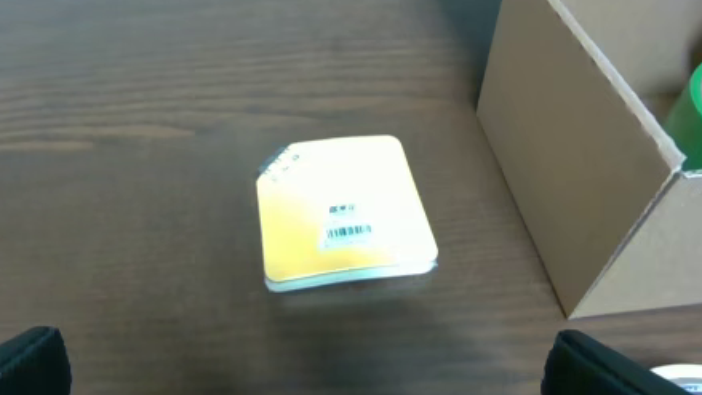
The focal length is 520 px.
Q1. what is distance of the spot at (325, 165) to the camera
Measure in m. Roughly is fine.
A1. 0.26 metres.

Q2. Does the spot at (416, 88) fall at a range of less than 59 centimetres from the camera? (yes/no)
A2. Yes.

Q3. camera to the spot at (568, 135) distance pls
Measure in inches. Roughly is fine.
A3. 8 inches.

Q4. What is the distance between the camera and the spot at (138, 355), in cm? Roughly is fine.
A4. 22 centimetres.

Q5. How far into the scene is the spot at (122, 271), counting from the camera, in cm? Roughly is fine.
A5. 25 centimetres.

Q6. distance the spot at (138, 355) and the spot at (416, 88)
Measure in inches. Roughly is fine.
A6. 9 inches.

